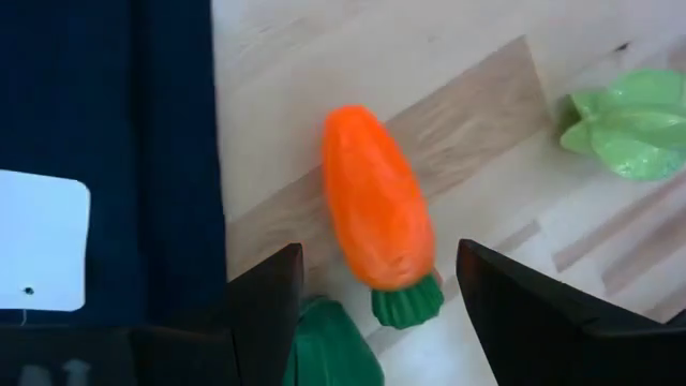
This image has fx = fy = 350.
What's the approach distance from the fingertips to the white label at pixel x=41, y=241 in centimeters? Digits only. 0.9
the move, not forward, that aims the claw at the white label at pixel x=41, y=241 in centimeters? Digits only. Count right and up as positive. [-11.5, 0.0]
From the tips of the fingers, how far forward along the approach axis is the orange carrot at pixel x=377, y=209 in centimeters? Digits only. 1.8
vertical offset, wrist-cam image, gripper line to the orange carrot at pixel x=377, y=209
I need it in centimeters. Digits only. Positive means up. 0.9
